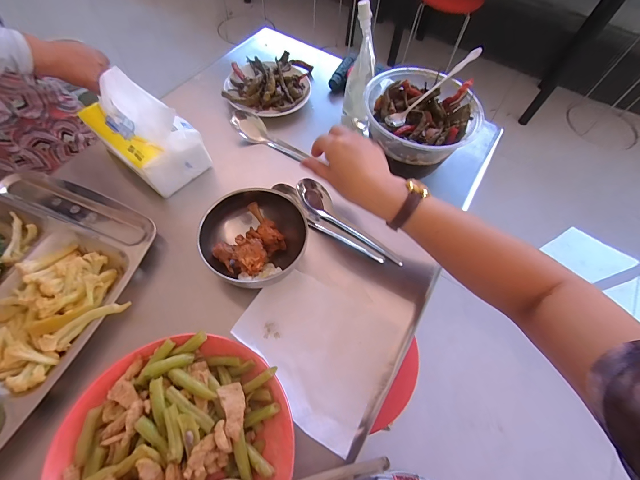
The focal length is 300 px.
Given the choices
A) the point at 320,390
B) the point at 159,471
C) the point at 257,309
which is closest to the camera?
the point at 159,471

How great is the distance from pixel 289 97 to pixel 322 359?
424 millimetres

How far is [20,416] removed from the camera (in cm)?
28.2

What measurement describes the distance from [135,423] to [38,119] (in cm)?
69.7

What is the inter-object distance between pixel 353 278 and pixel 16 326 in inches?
14.59

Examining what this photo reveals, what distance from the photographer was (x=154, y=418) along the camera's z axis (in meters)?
0.257

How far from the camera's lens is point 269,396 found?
285 millimetres

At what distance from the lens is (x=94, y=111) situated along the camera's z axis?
40.3 cm

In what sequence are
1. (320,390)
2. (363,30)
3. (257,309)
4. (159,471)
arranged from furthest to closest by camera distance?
1. (363,30)
2. (257,309)
3. (320,390)
4. (159,471)

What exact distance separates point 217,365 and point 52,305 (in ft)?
0.616

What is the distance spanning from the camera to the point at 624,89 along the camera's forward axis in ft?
5.234

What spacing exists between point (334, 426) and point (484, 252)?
0.769 ft

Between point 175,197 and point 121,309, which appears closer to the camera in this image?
point 121,309

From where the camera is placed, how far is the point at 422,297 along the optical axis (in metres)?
0.392

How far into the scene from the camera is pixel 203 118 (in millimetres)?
527

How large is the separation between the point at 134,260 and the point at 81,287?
0.188 feet

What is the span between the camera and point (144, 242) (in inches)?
14.57

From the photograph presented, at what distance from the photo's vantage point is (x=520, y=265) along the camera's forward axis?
29.6cm

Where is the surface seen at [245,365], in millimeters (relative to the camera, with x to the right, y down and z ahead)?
(-72, 122, 296)

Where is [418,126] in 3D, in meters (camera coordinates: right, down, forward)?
(0.144, -0.165, 0.443)

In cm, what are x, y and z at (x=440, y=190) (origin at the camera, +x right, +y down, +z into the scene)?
(20.2, -8.3, 50.9)

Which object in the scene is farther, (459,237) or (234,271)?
(234,271)
